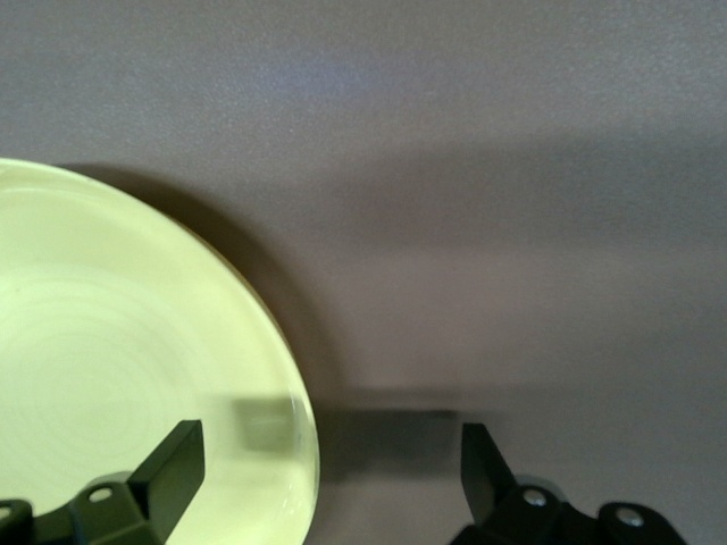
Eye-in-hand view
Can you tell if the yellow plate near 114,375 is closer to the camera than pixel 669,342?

No

